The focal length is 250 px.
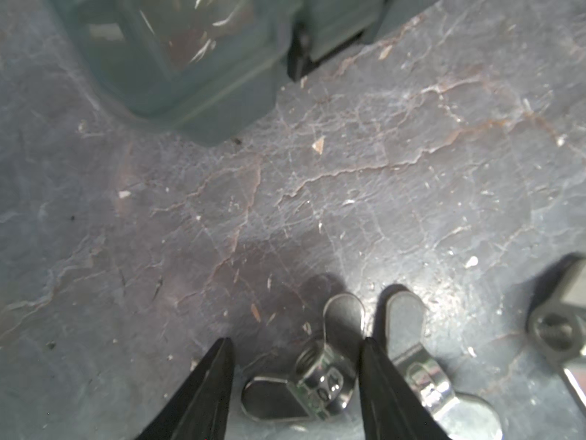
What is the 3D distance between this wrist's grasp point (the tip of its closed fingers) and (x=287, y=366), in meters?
0.009

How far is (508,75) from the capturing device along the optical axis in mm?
95

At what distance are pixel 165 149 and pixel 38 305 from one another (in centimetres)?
7.5

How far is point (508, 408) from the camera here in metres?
0.105

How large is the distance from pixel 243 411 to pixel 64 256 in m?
0.090

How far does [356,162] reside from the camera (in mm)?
96

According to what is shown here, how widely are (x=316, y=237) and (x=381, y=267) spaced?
2.8 cm

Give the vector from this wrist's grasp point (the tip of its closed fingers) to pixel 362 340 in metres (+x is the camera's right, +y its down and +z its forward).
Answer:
(0.028, -0.004, 0.002)

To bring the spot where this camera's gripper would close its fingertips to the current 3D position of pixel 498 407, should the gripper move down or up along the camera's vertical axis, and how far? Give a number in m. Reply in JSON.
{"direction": "down", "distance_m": 0.025}

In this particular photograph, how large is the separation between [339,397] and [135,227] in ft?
0.317

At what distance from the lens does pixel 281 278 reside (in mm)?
98

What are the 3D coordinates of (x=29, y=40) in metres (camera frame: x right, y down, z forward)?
(-0.098, -0.062, 0.089)

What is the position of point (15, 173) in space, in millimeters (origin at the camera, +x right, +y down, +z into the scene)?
(-105, -16, 92)

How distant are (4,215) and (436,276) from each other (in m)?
0.169

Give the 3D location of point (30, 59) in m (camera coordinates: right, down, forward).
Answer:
(-0.097, -0.056, 0.089)

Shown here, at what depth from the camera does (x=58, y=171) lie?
0.304 feet

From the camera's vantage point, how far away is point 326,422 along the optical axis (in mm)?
103

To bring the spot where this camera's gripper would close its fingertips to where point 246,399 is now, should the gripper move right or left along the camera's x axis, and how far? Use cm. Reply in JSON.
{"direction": "left", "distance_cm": 1.8}

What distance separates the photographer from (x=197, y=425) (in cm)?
6.5

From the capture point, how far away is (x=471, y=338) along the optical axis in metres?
0.102

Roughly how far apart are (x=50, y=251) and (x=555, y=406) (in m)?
0.214

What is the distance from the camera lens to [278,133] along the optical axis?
0.309 feet
